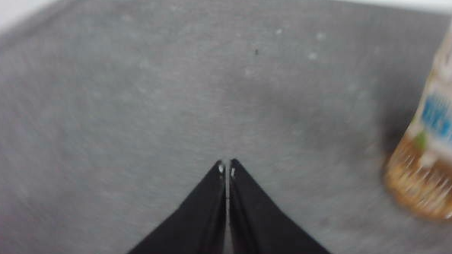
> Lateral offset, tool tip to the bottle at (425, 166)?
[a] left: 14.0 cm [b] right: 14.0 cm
b
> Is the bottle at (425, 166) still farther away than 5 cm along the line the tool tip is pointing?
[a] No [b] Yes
b
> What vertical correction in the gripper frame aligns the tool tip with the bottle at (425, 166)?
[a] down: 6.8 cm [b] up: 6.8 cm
a
